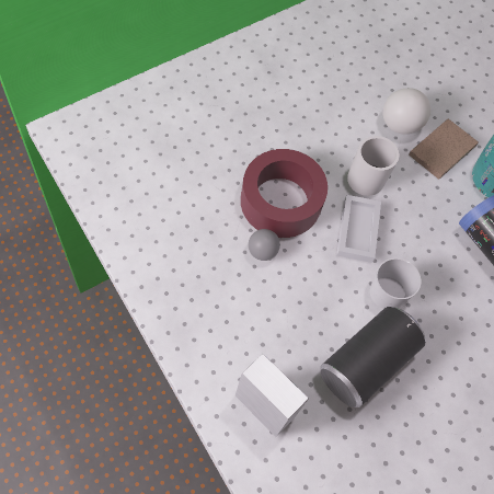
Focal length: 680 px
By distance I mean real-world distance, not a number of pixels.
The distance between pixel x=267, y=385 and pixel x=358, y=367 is 12.4 cm.
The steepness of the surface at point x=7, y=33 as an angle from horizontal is 90°.
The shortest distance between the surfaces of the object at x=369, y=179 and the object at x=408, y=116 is 5.4 cm.
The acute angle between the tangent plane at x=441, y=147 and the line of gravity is 90°.
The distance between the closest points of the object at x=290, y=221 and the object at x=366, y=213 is 3.0 cm.
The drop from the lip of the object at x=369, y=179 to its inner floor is 6.2 cm.
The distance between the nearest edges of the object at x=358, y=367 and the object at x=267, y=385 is 5.7 cm.
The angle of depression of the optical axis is 64°.
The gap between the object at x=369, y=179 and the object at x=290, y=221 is 4.5 cm.
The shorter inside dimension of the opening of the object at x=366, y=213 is 3.3 cm.
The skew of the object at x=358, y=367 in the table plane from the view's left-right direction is 43°.
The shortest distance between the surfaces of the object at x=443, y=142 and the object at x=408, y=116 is 1.6 cm.
